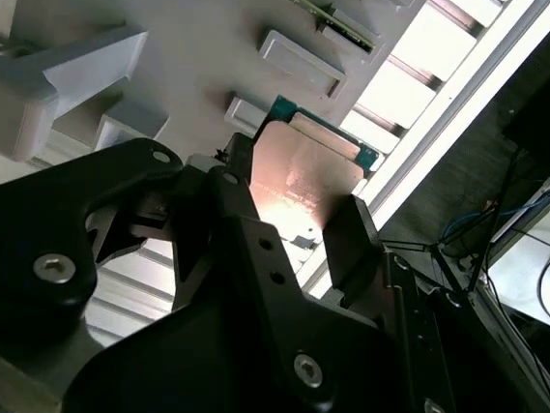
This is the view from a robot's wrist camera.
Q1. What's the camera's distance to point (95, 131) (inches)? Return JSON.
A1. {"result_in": 11}

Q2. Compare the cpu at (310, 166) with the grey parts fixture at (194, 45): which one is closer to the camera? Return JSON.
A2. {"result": "cpu"}

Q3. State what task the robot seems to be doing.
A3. The gripper seems to be picking up or placing a computer processor at a grey fixture.

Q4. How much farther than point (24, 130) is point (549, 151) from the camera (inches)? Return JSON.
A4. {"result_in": 34}

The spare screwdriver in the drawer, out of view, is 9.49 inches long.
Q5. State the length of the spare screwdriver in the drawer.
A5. The spare screwdriver in the drawer is 9.49 inches long.

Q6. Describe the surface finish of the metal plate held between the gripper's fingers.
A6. shiny and smooth, with a bright reflection

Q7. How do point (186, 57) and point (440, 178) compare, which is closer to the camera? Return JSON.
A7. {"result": "point (186, 57)"}

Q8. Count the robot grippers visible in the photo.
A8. one

